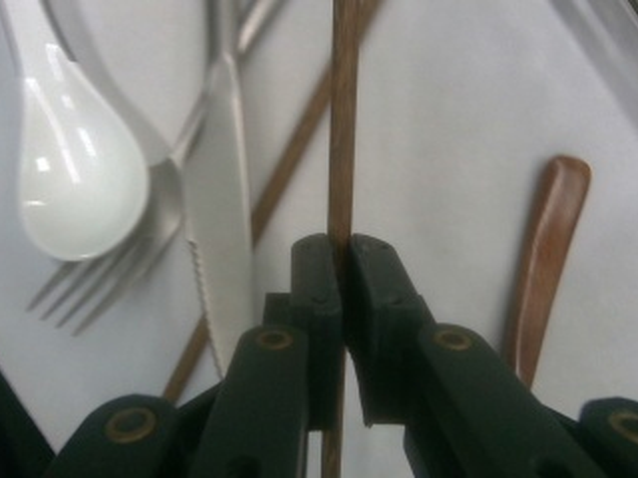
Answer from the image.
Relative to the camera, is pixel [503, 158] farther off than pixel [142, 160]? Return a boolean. True
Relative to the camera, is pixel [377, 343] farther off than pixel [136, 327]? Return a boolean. False
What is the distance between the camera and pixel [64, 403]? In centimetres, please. 14.7
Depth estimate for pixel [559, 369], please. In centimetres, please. 16.0
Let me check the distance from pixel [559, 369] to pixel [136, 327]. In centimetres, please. 15.2
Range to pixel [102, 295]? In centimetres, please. 14.7
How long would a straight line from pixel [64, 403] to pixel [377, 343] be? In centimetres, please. 13.0
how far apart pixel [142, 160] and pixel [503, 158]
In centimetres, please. 12.6
